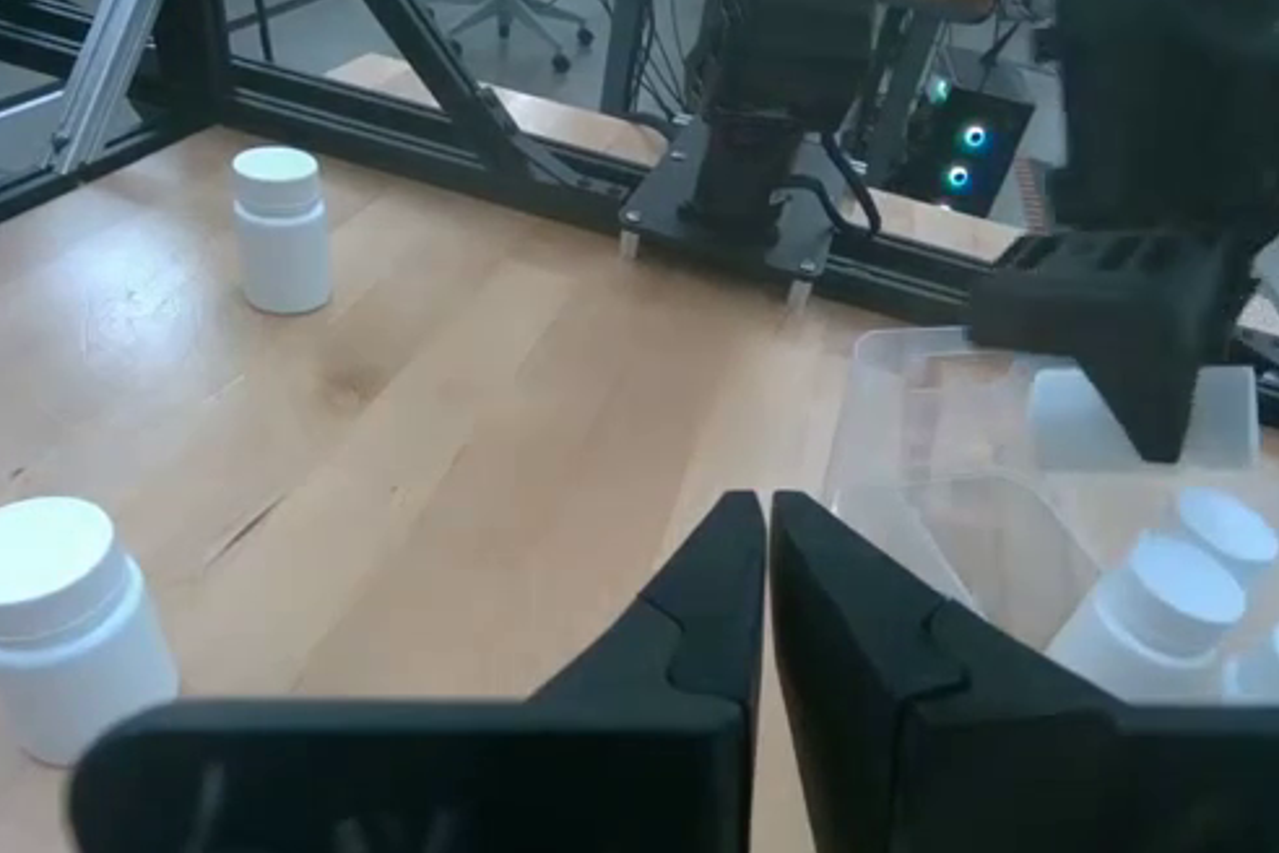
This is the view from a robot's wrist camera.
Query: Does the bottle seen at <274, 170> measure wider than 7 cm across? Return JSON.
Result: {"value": false}
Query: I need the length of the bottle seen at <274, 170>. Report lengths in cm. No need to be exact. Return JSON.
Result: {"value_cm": 8}
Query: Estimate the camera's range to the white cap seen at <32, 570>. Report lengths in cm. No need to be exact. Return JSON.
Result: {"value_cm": 20}
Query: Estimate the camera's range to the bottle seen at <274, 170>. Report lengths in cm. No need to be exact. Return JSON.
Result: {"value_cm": 38}
